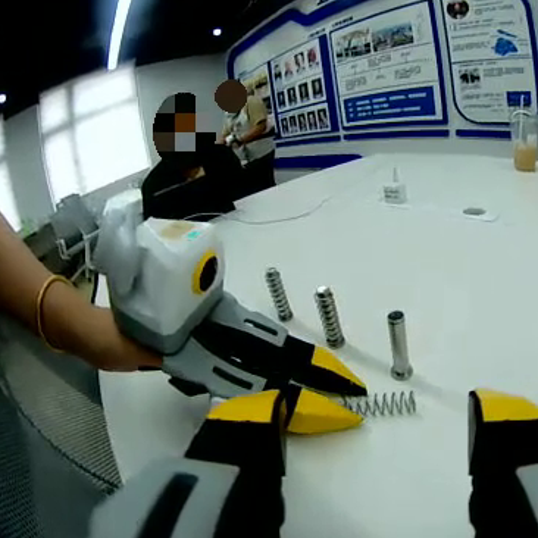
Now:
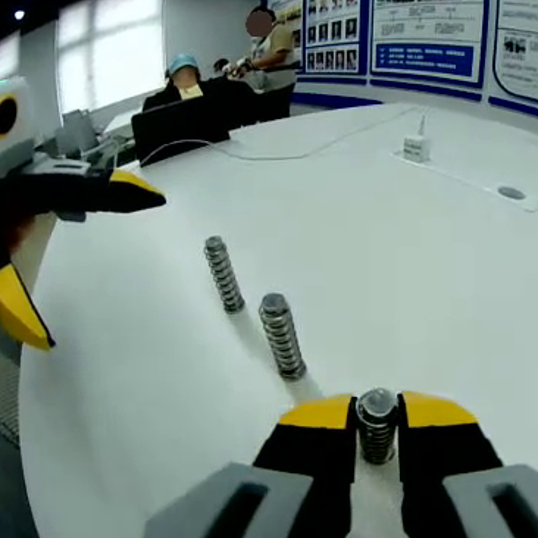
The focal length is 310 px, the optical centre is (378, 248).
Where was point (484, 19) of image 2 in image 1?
[437, 57]
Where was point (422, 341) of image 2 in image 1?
[417, 312]
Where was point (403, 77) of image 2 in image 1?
[374, 127]
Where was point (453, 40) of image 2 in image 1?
[413, 83]
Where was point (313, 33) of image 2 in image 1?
[283, 97]
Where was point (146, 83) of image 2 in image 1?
[133, 164]
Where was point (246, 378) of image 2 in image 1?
hidden
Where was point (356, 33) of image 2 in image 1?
[322, 92]
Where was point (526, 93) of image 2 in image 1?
[489, 118]
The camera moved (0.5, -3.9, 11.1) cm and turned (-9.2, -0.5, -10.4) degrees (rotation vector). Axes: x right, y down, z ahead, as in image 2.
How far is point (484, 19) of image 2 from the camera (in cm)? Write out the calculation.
Same point in image 1: (437, 57)
Lens distortion: too large to triangulate
Depth ≈ 166.1 cm
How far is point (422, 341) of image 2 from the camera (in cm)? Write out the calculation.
Same point in image 1: (417, 312)
Lens distortion: small
Corrected for the turn = (417, 312) rotated by (9.2, 0.5, 10.4) degrees = (411, 268)
Shift in y = 268 − 341 = -73 px
Pixels from centre = 268 − 248 = 20 px
Depth = (focal length × move down − pixels from centre × move ahead) / shift = (310 × (-3.9) − 20 × 11.1) / (-73) = (-1209 − 222) / (-73) = -1431 / (-73) = 19.6 cm
